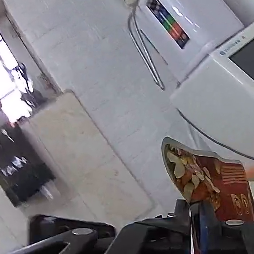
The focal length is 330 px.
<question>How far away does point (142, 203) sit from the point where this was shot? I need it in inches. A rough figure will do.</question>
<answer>Around 46 in</answer>
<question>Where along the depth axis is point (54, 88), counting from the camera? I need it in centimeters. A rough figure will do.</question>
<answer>Around 129 cm</answer>
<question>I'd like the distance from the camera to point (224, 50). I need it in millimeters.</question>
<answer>Around 798 mm</answer>
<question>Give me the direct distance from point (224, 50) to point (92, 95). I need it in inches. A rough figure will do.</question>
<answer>Around 23 in</answer>
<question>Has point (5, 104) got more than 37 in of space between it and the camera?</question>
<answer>Yes</answer>
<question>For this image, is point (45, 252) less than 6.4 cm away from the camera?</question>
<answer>No</answer>
